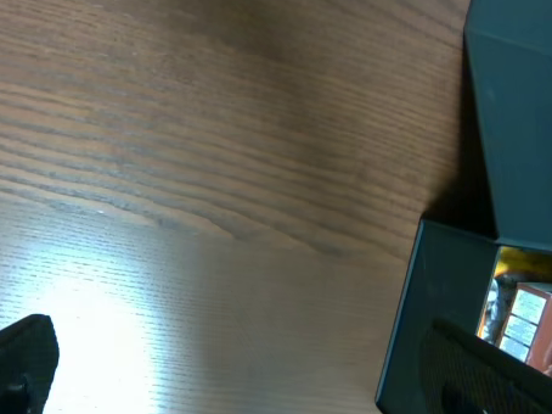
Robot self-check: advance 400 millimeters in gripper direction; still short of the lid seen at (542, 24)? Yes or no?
no
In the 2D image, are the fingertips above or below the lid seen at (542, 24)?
below
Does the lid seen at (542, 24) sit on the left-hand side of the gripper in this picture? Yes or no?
no
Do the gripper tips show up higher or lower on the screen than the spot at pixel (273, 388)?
higher
